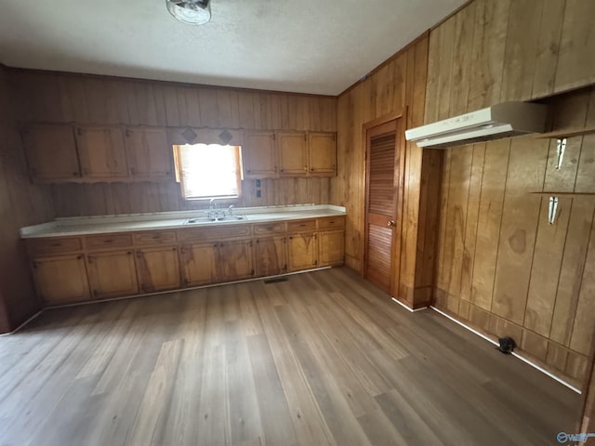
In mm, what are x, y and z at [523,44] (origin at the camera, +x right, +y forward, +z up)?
(1473, 1562, 1165)

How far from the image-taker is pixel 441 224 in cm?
247

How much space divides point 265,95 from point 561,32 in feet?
10.0

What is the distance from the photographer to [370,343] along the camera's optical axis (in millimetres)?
2072

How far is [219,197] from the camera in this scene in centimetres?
368

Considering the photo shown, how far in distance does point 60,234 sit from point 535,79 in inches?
174

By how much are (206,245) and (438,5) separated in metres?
3.34

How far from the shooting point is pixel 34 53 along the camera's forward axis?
7.91ft

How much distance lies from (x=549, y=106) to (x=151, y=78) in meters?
3.96

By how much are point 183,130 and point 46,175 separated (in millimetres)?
1622

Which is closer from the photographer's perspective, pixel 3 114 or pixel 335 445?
pixel 335 445

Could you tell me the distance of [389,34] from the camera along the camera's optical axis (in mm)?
2215

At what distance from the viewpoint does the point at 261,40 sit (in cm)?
229

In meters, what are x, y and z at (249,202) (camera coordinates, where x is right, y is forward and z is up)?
(-0.77, 3.86, 0.34)

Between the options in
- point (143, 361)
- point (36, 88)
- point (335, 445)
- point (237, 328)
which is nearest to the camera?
point (335, 445)

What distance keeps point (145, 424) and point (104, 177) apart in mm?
2839

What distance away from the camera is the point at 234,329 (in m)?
2.32

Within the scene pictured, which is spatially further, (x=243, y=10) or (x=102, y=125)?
(x=102, y=125)

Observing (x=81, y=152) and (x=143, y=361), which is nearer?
(x=143, y=361)

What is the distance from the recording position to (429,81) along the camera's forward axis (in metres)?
2.22

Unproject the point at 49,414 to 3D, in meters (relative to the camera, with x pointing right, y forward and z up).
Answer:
(-1.53, 1.48, -1.18)

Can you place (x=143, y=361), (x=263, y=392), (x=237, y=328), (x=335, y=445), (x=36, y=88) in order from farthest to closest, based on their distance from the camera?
(x=36, y=88) > (x=237, y=328) > (x=143, y=361) > (x=263, y=392) > (x=335, y=445)

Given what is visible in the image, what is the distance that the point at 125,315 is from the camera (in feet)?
8.58
